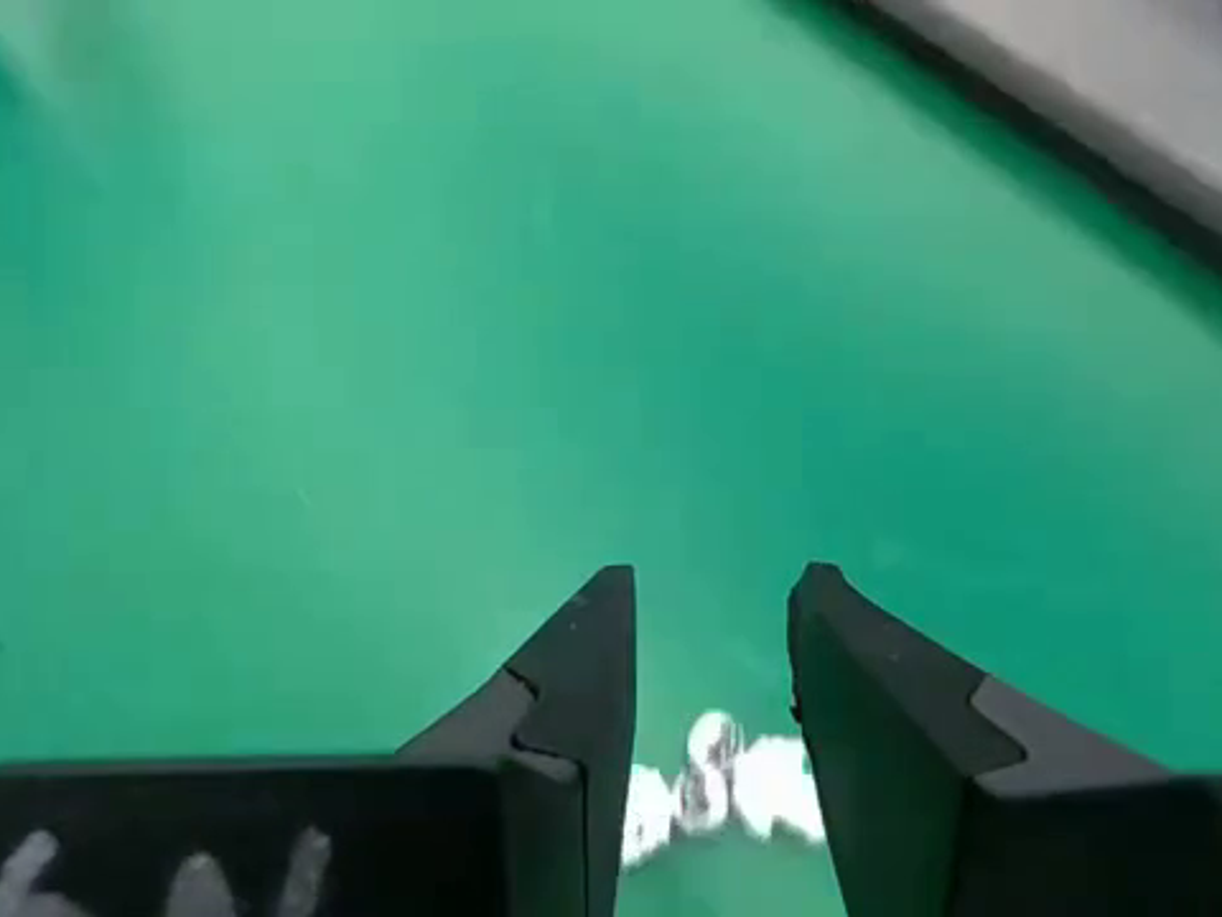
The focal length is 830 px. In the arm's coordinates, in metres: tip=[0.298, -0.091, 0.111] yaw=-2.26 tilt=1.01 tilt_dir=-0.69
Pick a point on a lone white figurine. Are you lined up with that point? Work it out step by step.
Lone white figurine: pixel (716, 783)
Spot straight below the gripper: (686, 810)
Offset right in the image ≈ 0.007 m
Offset up in the image ≈ 0.006 m
Image right, in the arm's axes = (cos(yaw), sin(yaw)) = (cos(-2.26), sin(-2.26)) = (-0.636, -0.772)
Image up, in the arm's axes = (-sin(yaw), cos(yaw)) = (0.772, -0.636)
Move = offset right × image right + offset up × image up = 0.007 × (-0.636, -0.772) + 0.006 × (0.772, -0.636) = (0.000, -0.009) m
Goal = tip + move = (0.298, -0.091) + (0.000, -0.009) = (0.298, -0.100) m
Distance to move = √(0.000² + (-0.009)²) = 0.009 m
Lined up (within 0.02 m)? 0.009 < 0.02, so yes
